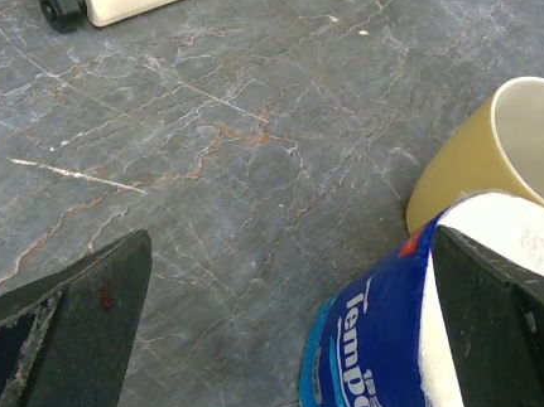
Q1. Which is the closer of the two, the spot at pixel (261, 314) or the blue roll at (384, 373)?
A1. The blue roll at (384, 373)

